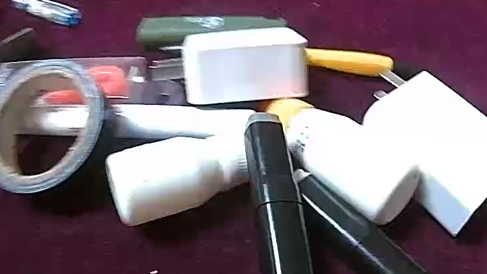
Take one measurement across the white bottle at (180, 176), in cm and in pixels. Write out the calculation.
Physical size ≈ 2.6 cm
Edges: (170, 138), (189, 209)
Size in pixels = √((189 - 170)² + (209 - 138)²) = 73 px
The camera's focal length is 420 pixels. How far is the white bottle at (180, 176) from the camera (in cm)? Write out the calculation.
Depth = focal length × physical size / size in pixels = 420 × 2.6 / 73 = 15.0 cm
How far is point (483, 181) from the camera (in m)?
0.128
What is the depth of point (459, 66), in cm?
20.2
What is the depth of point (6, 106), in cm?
15.6
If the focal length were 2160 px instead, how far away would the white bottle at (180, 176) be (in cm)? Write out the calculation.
Depth = focal length × physical size / size in pixels = 2160 × 2.6 / 73 = 76.9 cm
